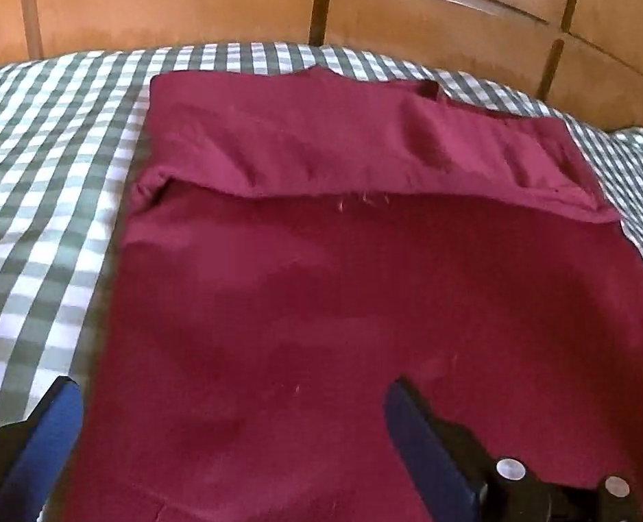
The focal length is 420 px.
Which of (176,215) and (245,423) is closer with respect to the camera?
(245,423)

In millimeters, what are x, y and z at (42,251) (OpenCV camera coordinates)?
(-159, -6, 205)

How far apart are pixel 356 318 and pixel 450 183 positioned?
15.1 cm

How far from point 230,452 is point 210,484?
0.050 feet

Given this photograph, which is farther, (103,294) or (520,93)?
(520,93)

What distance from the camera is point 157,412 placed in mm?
148

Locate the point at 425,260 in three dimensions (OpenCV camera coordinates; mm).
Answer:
(61, 0, 243)

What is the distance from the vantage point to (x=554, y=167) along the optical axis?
0.358 metres

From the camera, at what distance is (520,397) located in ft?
0.620

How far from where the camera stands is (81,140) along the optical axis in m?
0.293

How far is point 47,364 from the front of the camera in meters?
0.156

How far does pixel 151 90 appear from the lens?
0.326 m

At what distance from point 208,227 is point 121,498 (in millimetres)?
153

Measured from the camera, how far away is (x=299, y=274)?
0.218 m

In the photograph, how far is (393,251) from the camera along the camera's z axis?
0.245 metres

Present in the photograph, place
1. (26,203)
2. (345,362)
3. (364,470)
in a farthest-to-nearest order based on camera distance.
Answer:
1. (26,203)
2. (345,362)
3. (364,470)

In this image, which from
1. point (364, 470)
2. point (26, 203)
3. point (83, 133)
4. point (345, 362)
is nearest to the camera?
point (364, 470)

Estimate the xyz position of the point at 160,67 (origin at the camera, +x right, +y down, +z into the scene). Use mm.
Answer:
(-170, -219, 411)

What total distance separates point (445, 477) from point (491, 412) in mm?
119

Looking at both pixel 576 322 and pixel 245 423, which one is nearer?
pixel 245 423

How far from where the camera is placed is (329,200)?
0.880 feet

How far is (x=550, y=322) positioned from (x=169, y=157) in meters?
0.259

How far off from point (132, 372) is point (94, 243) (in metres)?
0.100
